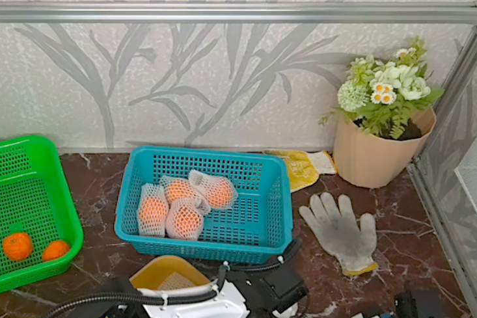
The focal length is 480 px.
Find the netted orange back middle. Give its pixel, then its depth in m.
(220, 193), 1.056 m
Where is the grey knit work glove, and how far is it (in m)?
(351, 241), 1.047 m
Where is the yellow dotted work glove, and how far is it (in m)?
(305, 168), 1.186 m
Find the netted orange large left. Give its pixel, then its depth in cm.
(153, 211), 102.0 cm
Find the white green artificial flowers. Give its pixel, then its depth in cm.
(382, 97), 88.4 cm
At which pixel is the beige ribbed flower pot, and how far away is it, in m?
(361, 159), 1.083 m
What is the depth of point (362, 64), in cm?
98.4
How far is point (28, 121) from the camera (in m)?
1.203
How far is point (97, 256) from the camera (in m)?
1.040
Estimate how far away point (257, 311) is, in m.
0.674
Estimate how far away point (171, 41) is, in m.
1.036
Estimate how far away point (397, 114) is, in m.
0.913
